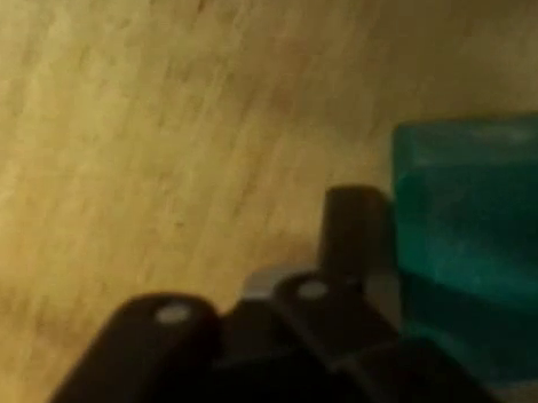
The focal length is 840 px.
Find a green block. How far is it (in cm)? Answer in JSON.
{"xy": [509, 184], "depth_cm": 14.2}
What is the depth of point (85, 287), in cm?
18.2
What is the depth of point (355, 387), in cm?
9.3
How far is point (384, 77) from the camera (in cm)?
16.5
